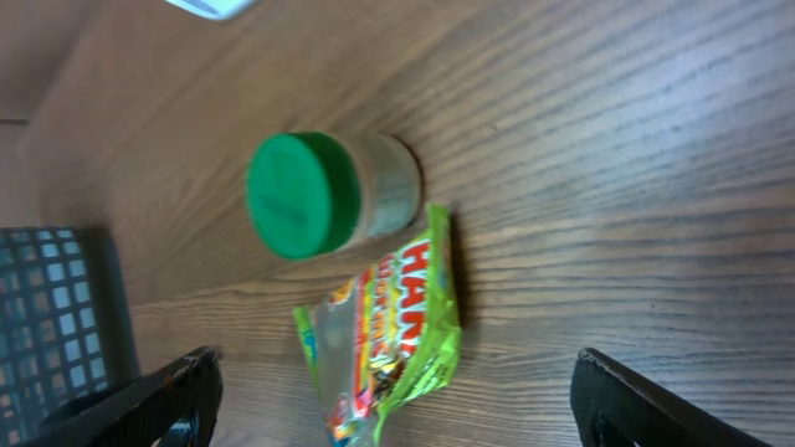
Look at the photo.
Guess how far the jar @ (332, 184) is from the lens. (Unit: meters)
0.191 m
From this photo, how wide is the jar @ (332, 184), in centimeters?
6.0 cm
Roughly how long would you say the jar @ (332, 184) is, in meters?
0.101 m
